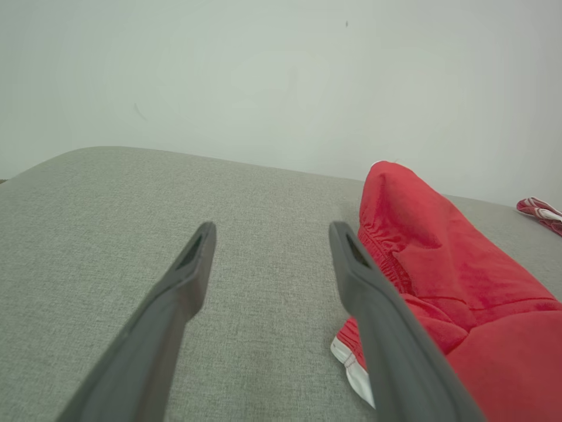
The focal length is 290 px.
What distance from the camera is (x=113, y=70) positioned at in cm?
50.3

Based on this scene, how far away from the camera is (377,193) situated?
26.8cm

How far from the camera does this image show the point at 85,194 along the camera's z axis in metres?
0.29

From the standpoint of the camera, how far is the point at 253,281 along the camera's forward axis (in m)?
0.23

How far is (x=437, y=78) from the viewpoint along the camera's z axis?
0.53 metres

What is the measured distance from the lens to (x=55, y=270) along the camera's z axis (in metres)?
0.20

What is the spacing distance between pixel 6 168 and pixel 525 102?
3.605ft

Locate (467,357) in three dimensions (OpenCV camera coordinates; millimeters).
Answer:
(101, 80, 158)

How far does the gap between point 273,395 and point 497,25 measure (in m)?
0.67

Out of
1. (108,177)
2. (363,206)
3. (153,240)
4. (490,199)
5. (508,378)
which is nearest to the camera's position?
(508,378)

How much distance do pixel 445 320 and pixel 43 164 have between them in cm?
48.0

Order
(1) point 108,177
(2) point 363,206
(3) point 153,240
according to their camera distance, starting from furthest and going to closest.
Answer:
(1) point 108,177 → (2) point 363,206 → (3) point 153,240

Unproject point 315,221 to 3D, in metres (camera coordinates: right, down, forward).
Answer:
(0.036, 0.012, 0.310)

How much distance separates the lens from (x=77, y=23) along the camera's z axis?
1.523 feet

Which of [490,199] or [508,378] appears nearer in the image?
[508,378]

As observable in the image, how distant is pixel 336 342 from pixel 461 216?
18.4 centimetres

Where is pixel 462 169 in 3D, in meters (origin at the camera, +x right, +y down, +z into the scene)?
(0.389, -0.089, 0.624)

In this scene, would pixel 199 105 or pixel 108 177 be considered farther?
pixel 199 105

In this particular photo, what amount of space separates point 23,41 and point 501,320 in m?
0.78

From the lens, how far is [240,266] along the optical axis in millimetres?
236

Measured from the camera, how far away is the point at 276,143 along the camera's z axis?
58.0 centimetres

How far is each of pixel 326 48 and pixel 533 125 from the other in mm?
456

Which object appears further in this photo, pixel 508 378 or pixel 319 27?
pixel 319 27
